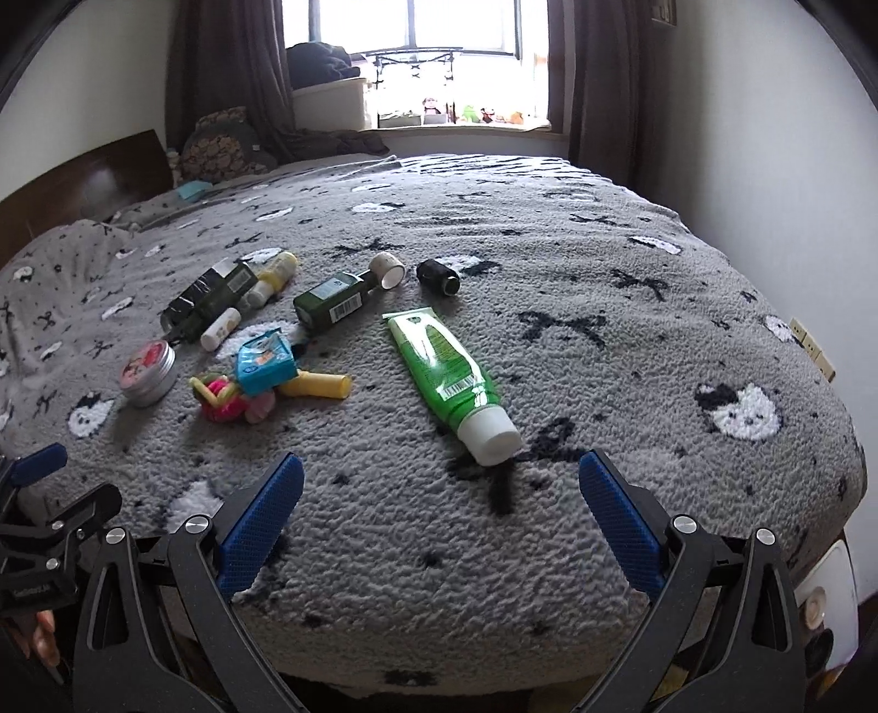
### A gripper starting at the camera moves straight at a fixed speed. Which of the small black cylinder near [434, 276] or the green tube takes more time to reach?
the small black cylinder

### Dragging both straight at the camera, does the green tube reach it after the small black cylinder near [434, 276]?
no

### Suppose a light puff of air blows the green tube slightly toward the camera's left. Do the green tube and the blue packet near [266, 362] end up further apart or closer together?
closer together

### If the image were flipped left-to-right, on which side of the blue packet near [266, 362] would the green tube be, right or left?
left

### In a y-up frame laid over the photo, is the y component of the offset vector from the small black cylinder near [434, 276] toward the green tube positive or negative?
negative

